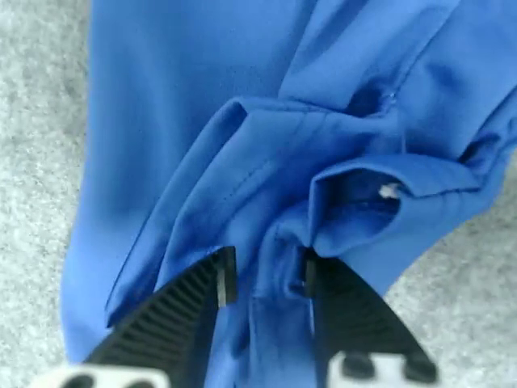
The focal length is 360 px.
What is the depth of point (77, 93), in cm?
13.1
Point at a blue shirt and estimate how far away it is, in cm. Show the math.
Location: (161, 121)
Endpoints: (81, 194), (496, 194)
Span in the image = 496 - 81 = 415 px
True span: about 14.1 cm
Depth = focal length * true span / span in the image = 360 * 14.1 / 415 = 12.2 cm
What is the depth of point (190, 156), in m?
0.125
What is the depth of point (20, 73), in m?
0.131
